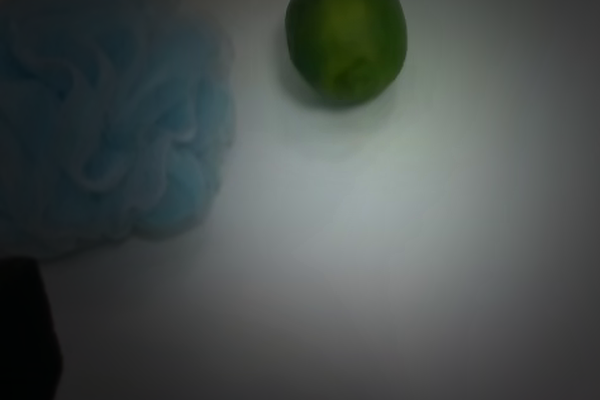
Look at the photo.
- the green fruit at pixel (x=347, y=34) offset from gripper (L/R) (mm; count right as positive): -28
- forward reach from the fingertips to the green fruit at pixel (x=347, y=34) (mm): 184
